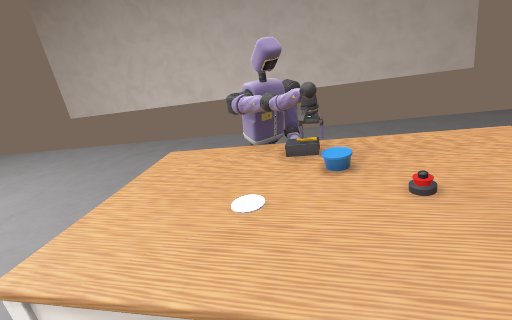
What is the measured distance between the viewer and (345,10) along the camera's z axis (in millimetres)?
6225

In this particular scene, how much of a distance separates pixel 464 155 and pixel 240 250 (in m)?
0.793

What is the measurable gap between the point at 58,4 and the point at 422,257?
31.783 ft

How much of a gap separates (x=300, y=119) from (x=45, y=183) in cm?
391.7

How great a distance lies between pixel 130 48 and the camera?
7.702 metres

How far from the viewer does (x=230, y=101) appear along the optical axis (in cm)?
149.0

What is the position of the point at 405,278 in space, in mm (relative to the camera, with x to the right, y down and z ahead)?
(279, 221, 585)

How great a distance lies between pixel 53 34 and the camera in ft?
26.548

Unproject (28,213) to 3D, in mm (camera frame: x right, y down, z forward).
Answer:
(-2238, 526, 3082)

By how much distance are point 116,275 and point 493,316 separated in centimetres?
74.4

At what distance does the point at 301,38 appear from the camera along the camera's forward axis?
6.630 meters

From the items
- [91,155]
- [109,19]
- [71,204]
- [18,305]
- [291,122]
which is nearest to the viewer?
[18,305]

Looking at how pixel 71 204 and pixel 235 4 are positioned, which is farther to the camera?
pixel 235 4

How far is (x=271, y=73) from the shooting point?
707.2 cm

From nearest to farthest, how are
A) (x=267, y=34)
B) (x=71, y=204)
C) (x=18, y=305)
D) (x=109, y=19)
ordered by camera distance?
1. (x=18, y=305)
2. (x=71, y=204)
3. (x=267, y=34)
4. (x=109, y=19)

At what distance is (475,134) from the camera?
1155 mm

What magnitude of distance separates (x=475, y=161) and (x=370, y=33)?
240.21 inches

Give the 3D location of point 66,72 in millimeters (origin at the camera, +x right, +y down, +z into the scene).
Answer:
(-5106, -2358, 8441)

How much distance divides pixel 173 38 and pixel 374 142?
7.101 m

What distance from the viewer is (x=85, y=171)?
4050mm

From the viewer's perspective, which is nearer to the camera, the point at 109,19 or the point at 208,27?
the point at 208,27

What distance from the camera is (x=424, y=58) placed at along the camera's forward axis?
6202 millimetres

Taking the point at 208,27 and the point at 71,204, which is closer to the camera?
the point at 71,204
